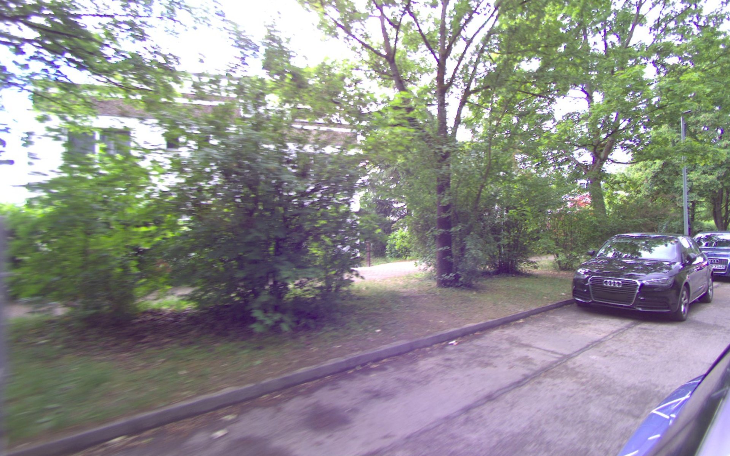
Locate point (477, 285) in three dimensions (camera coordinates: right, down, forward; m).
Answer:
(2.39, 1.17, 8.04)

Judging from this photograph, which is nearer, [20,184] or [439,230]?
[20,184]

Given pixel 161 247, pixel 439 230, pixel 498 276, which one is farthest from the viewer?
pixel 498 276

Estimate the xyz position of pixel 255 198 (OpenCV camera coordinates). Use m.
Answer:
(-1.50, -0.39, 5.19)

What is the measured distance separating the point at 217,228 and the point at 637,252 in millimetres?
8514

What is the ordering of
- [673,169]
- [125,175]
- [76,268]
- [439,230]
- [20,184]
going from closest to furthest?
[20,184]
[125,175]
[76,268]
[439,230]
[673,169]

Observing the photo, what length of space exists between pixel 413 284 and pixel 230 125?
5.44 meters

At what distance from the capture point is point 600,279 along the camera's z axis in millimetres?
6682

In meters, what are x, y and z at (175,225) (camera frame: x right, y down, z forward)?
(-2.76, -0.03, 5.46)

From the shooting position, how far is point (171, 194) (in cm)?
467

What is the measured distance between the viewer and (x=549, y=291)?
808cm

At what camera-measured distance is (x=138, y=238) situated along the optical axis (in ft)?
18.6

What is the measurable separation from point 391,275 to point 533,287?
4072 mm

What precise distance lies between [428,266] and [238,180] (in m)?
6.47

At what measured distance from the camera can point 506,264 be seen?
11.0m

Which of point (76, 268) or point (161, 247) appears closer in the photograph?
point (161, 247)

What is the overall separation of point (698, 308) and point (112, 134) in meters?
10.3

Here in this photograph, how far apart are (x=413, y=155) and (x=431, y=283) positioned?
276 centimetres

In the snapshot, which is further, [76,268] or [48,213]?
[76,268]

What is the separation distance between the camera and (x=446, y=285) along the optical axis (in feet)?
26.3

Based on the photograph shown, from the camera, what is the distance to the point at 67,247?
5546mm

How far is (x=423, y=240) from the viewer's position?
1084cm

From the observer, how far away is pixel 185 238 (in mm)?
4737
